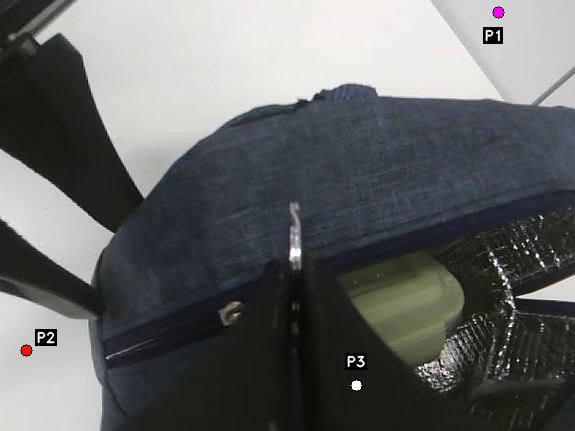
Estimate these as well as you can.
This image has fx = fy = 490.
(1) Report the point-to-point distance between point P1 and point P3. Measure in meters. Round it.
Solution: 0.55 m
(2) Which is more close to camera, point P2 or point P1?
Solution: point P2
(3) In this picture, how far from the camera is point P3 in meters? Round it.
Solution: 0.07 m
